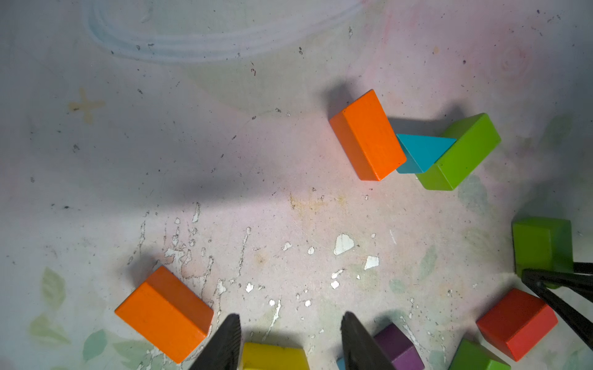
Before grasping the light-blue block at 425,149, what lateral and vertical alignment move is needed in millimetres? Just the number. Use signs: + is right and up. +109, +42
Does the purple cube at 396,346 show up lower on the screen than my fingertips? yes
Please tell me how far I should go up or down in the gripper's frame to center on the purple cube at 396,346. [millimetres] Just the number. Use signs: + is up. -116
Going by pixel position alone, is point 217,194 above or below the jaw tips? above
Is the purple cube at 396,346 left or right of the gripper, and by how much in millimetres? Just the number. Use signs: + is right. +97
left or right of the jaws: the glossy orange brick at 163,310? left
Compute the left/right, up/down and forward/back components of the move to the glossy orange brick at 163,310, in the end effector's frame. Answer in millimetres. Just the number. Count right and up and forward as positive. -92, -49, +36
